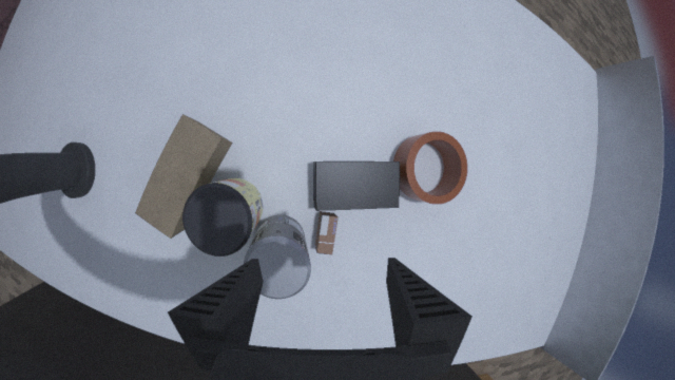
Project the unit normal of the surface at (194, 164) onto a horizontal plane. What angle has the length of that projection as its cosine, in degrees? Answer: 90
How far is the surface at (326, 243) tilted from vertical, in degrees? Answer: 90
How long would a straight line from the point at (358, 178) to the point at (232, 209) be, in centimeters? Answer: 15.9
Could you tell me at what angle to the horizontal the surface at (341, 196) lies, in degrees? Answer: 0
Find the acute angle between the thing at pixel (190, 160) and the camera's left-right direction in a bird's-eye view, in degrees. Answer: 58
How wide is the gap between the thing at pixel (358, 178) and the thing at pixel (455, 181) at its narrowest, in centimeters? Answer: 0.5
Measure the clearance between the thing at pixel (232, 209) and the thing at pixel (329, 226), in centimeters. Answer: 7.7
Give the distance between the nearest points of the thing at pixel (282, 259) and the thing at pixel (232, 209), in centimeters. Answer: 0.5
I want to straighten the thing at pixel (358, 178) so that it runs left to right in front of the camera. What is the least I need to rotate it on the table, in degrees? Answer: 0
